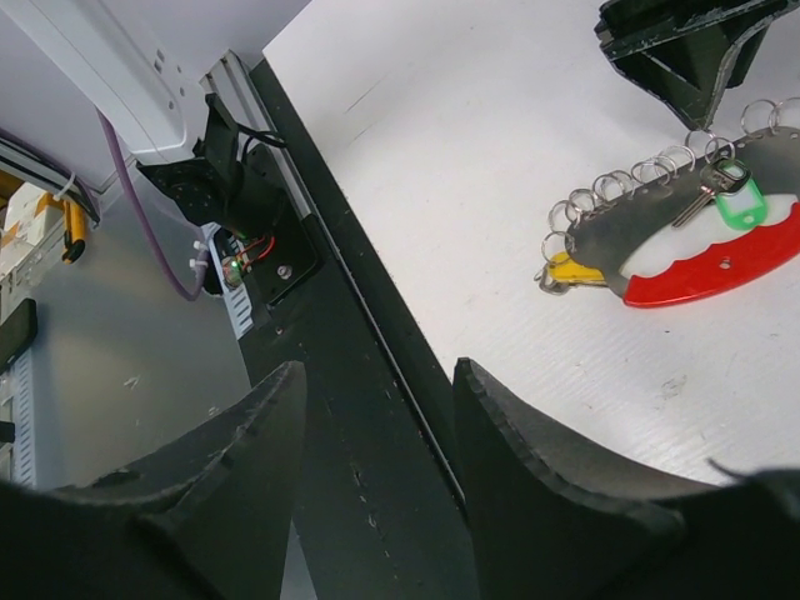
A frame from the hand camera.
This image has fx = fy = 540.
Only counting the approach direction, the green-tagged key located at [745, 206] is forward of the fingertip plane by 16.8 centimeters.
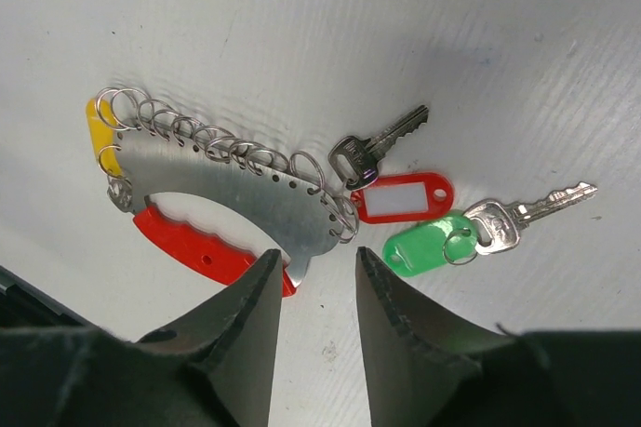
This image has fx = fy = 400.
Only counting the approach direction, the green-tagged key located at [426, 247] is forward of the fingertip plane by 2.7 centimeters.
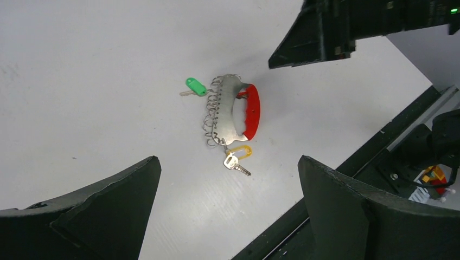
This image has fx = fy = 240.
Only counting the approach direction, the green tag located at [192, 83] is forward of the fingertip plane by 27.9 centimeters.
